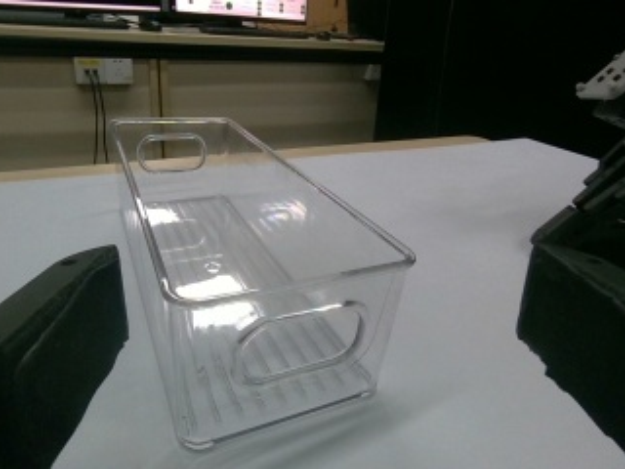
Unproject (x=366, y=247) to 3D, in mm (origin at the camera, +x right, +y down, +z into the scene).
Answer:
(24, 6, 198)

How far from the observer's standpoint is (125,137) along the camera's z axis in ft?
1.06

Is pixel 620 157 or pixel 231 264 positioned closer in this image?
pixel 231 264

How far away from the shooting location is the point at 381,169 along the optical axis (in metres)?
0.52

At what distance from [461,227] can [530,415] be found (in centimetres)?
20.9

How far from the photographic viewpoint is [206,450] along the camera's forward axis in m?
0.17

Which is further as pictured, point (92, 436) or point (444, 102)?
point (444, 102)

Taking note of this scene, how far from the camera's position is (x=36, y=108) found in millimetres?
1231

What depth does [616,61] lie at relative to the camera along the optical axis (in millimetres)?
316

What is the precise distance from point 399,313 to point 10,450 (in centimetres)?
22.9

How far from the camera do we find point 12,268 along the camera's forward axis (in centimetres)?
26.5

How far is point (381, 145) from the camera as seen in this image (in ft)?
2.28

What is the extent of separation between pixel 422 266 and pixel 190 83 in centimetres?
141.4

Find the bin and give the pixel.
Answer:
(256, 284)

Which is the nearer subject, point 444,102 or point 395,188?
point 395,188

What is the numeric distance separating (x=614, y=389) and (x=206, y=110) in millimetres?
1653

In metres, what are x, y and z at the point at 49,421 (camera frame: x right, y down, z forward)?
(-0.042, 0.030, 0.065)

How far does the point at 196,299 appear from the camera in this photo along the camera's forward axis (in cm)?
13.3
